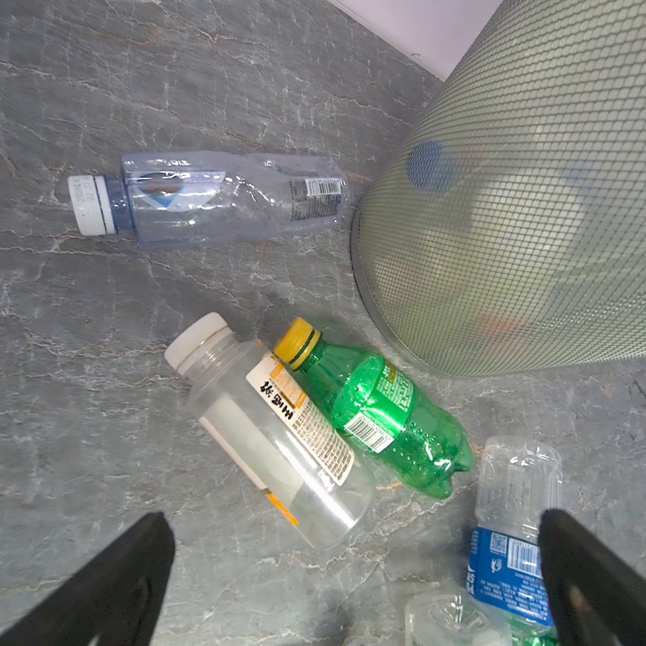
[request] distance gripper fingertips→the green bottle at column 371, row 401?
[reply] 151 mm
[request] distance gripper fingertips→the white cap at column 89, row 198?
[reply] 223 mm
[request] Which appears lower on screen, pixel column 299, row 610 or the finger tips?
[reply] pixel column 299, row 610
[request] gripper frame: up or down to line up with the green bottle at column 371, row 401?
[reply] down
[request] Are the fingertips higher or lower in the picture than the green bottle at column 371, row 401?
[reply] lower
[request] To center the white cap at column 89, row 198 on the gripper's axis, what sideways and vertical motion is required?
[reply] 145 mm to the left, then 53 mm up
